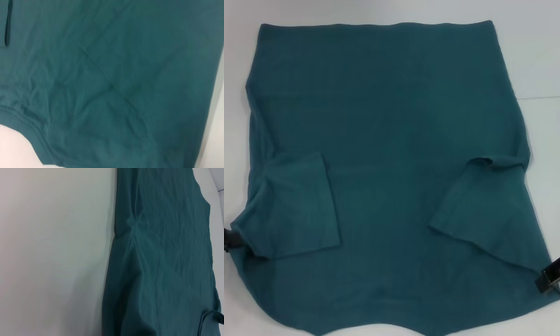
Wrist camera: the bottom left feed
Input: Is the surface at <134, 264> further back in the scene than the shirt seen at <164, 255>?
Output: No
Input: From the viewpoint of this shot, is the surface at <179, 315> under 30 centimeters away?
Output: No
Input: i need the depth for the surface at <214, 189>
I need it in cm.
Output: It's about 101.6 centimeters away.
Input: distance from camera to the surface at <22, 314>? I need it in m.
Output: The surface at <22, 314> sits about 0.150 meters away.
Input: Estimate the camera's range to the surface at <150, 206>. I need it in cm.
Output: The depth is 36.9 centimeters.
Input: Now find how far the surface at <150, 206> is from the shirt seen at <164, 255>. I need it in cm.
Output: roughly 8.9 centimeters
